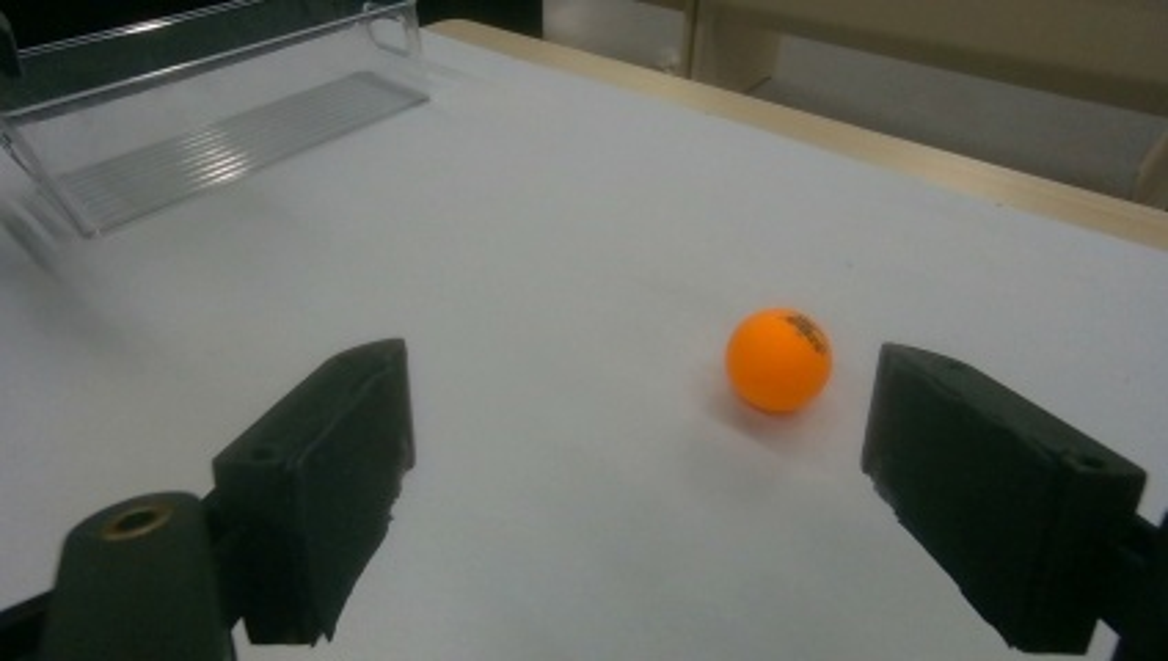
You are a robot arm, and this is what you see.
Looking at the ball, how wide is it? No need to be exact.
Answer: roughly 4 cm
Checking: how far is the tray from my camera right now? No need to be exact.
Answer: The camera is 38 cm from the tray.
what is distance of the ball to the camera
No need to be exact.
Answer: 22 cm or so.
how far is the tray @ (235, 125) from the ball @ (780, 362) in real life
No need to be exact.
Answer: About 36 cm.
